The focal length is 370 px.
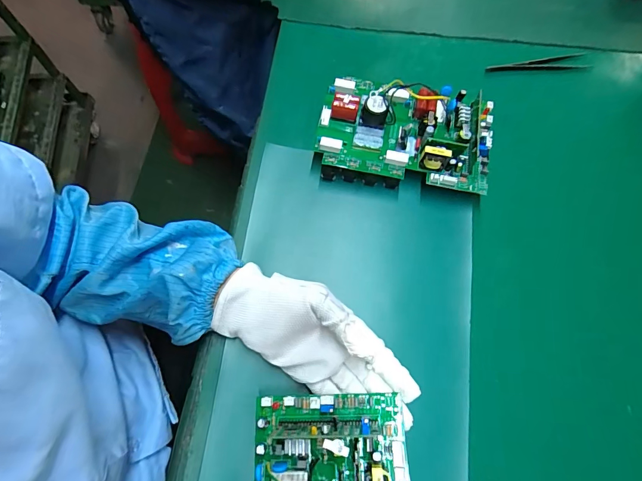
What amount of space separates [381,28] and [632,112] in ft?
1.152

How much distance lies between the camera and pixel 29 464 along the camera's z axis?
19.7cm

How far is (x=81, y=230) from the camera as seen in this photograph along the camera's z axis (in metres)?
0.312

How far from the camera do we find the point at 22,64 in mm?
924

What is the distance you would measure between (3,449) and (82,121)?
47.48 inches

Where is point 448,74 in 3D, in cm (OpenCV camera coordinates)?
(15.9, -20.7, 45.4)

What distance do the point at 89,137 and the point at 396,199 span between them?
1.110 metres

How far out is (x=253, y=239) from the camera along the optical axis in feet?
1.220

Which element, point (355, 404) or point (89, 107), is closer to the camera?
point (355, 404)

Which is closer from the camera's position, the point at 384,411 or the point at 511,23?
the point at 384,411

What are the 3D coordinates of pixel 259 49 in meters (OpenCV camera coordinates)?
(-0.131, -0.409, 0.774)

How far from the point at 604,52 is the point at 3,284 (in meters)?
0.667

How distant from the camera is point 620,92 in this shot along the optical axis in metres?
0.478

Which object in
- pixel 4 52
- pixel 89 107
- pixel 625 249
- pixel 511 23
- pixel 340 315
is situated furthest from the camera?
pixel 89 107

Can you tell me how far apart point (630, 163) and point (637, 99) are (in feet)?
0.279

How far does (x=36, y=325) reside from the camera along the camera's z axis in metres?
0.216

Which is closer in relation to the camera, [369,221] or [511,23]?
[369,221]

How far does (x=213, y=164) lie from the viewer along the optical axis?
1198 millimetres

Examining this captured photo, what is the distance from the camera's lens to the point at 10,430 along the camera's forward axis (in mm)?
191

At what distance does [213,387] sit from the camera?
32.9 centimetres

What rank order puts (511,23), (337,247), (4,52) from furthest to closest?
(4,52)
(511,23)
(337,247)

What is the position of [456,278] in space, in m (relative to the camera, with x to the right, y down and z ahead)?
(0.135, 0.038, 0.366)

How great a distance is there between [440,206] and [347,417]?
0.229 m
